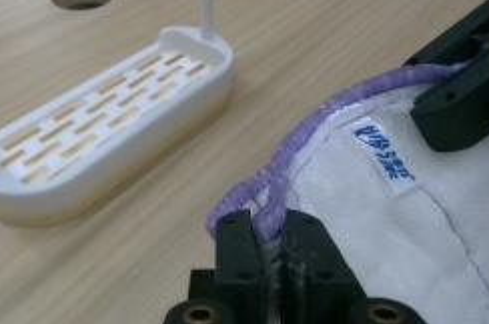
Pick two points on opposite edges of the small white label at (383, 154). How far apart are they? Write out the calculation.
Real size ≈ 2.5 cm
Edges: (357, 120), (411, 189)
Apparent size = √((411 − 357)² + (189 − 120)²) = 88 px
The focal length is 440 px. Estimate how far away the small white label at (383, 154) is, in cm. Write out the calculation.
Depth = focal length × real size / apparent size = 440 × 2.5 / 88 = 12.5 cm
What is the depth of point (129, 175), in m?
0.226
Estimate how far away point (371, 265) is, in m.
0.115
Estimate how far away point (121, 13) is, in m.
0.340
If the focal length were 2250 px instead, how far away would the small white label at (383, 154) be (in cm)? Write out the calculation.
Depth = focal length × real size / apparent size = 2250 × 2.5 / 88 = 63.9 cm
